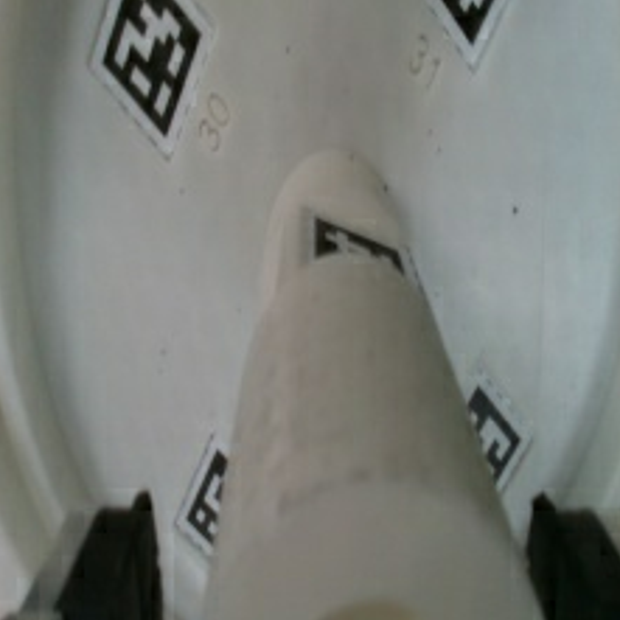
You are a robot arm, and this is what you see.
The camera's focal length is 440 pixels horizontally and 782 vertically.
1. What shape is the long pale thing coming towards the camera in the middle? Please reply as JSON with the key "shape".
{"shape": "cylinder"}
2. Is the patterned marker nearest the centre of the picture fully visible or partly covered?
It is partly covered.
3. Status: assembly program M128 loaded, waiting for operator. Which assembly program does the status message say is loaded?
The loaded assembly program is M128.
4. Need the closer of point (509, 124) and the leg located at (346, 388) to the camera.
Going with the leg located at (346, 388).
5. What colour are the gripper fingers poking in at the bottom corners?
The gripper fingers are black.
